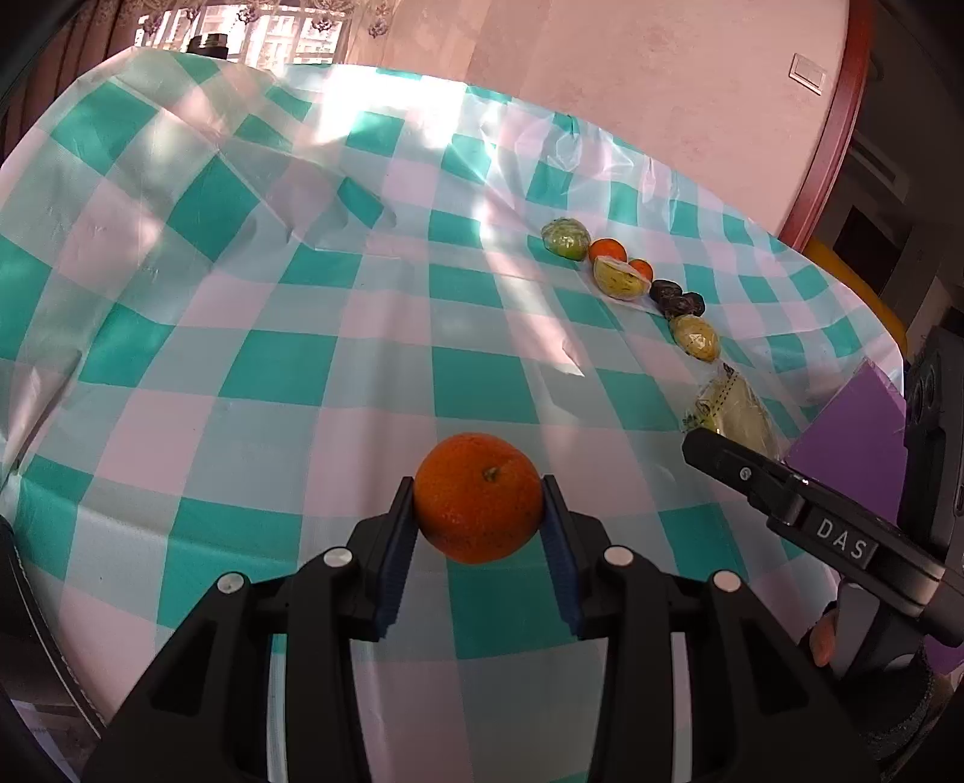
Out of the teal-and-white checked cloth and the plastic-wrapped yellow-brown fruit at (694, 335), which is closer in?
the teal-and-white checked cloth

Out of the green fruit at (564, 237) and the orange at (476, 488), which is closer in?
the orange

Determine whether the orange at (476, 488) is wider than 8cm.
no

